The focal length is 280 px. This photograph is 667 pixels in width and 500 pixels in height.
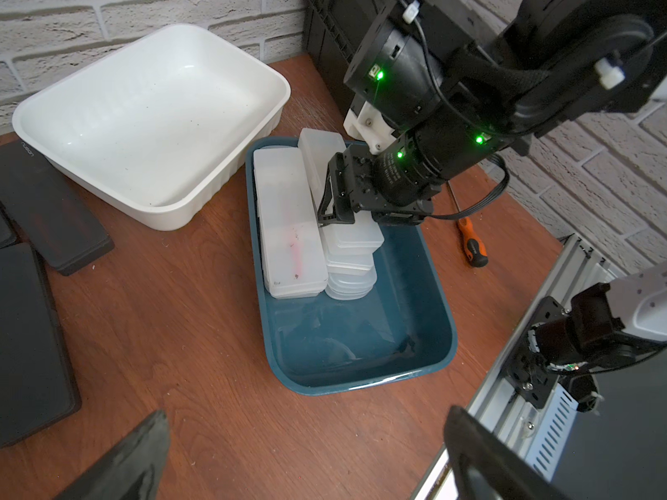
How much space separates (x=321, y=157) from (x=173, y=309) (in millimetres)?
279

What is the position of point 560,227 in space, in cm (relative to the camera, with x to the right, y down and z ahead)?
(50.9, -4.7, 68.3)

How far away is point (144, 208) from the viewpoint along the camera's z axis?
0.326m

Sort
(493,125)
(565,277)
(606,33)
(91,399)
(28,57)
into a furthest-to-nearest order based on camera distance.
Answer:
1. (565,277)
2. (28,57)
3. (91,399)
4. (493,125)
5. (606,33)

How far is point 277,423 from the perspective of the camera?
1.088 ft

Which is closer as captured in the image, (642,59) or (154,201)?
(642,59)

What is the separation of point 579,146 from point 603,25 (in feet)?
1.813

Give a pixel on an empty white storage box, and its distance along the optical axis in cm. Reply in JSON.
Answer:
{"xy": [154, 121], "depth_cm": 45.1}

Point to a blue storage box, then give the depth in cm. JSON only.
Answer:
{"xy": [348, 387], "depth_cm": 31.7}

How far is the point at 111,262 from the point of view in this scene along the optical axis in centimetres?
35.0

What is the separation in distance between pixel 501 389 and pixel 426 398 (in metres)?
0.132

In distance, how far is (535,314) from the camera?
1.725ft

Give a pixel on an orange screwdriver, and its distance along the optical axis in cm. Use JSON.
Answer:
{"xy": [472, 243], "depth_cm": 53.6}

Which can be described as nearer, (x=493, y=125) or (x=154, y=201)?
(x=493, y=125)

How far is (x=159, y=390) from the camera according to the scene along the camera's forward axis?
308 millimetres

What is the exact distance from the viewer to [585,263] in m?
0.645

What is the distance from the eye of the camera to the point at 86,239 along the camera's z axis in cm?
32.7

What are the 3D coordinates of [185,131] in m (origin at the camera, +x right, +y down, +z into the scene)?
(-0.254, -0.189, 0.462)

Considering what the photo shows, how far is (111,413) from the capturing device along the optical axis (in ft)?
0.935

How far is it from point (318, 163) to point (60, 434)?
41.5 cm
